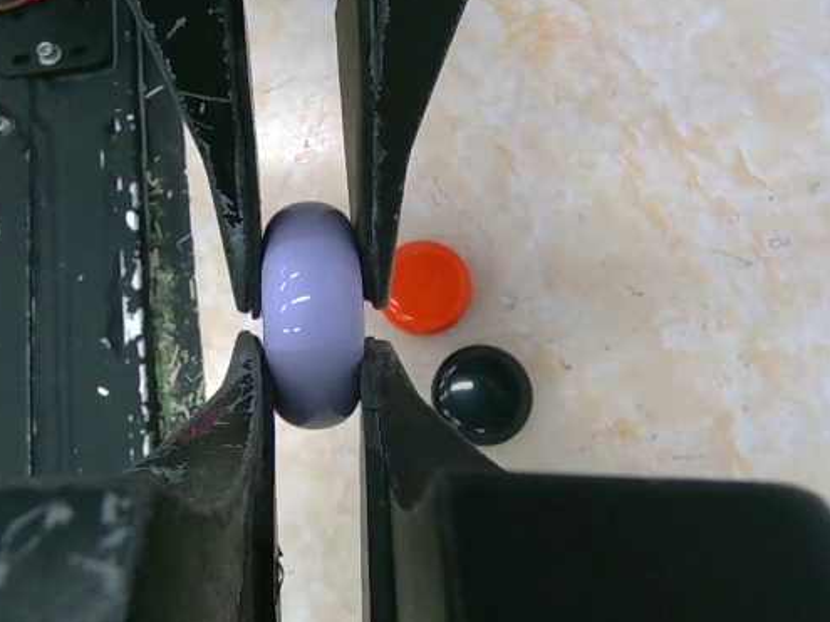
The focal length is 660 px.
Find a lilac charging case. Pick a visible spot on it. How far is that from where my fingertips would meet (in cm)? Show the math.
Where the fingertips would meet: at (333, 351), depth ≈ 14.9 cm
Lilac charging case: at (311, 269), depth ≈ 12.7 cm
Ahead = object depth - fingertip depth = 12.7 - 14.9 = -2.2 cm
Right of the fingertips ≈ -0.4 cm
Down from the fingertips ≈ -1.9 cm
Total distance = sqrt(ahead^2 + right^2 + down^2) = sqrt((-2.2)^2 + (-0.4)^2 + (-1.9)^2) = 2.9 cm
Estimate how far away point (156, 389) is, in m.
0.349
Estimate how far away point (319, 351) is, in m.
0.125
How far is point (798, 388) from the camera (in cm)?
32.5
